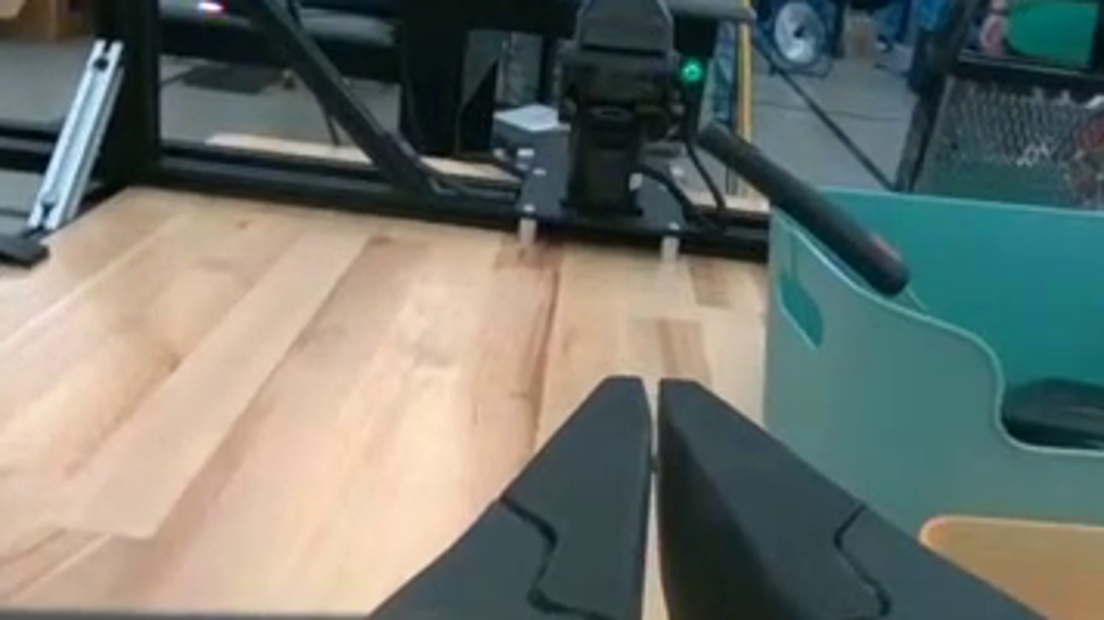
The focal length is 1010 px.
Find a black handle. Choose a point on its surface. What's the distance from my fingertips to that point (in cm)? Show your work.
Where the fingertips would meet: pixel (666, 420), depth ~ 10.9 cm
Black handle: pixel (795, 196), depth ~ 47.1 cm
Ahead = object depth - fingertip depth = 47.1 - 10.9 = 36.2 cm
Right of the fingertips ~ 9.5 cm
Down from the fingertips ~ -4.3 cm
Distance = sqrt(ahead**2 + right**2 + down**2) = sqrt(36.2**2 + 9.5**2 + (-4.3)**2) = 37.7 cm
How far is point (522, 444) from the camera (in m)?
0.477
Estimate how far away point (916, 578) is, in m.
0.064
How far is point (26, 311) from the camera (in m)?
0.549
